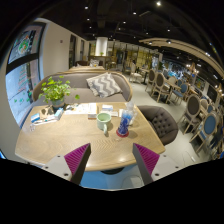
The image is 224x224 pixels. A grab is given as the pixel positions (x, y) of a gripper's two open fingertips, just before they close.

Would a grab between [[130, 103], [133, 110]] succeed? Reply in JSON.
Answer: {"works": true}

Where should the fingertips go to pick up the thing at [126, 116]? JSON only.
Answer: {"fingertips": [[125, 104], [134, 109]]}

